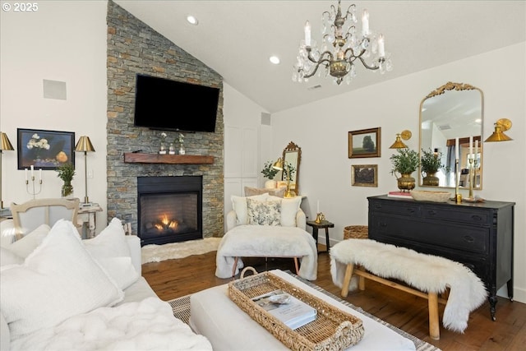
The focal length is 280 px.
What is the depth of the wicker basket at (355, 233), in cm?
349.6
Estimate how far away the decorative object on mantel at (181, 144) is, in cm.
440.2
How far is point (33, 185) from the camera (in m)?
3.451
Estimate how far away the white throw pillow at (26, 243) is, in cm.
151.1
